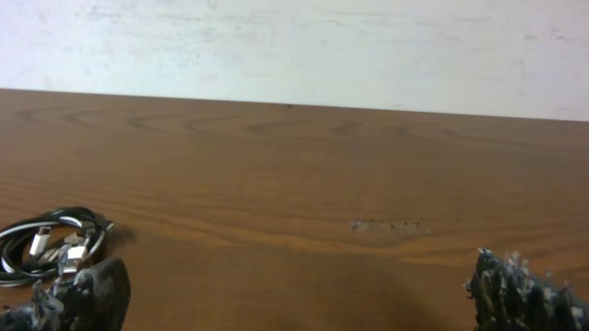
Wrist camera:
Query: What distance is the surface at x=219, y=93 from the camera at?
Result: ~61.0 cm
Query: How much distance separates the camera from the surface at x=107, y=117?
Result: ~55.6 cm
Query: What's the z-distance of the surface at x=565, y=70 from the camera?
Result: ~53.5 cm
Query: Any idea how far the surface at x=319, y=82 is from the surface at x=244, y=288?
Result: ~39.2 cm
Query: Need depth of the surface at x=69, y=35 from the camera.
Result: ~58.8 cm
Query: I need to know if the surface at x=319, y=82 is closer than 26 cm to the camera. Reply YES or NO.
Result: NO
